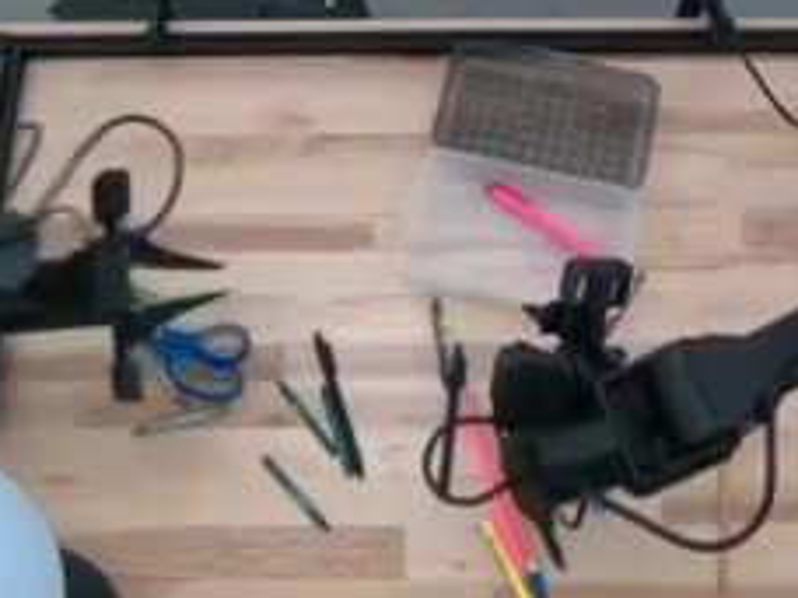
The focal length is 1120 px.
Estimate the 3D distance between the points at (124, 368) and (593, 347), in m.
0.361
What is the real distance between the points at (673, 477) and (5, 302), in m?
0.484
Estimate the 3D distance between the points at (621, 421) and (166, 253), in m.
0.388
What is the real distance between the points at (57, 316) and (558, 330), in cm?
38.3
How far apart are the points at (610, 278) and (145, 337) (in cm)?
36.6
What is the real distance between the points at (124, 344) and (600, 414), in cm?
38.3
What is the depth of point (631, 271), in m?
0.847
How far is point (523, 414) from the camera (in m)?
0.824
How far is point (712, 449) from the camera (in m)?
0.704
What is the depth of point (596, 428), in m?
0.743
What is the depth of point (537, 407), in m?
0.823
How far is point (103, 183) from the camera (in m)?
0.883
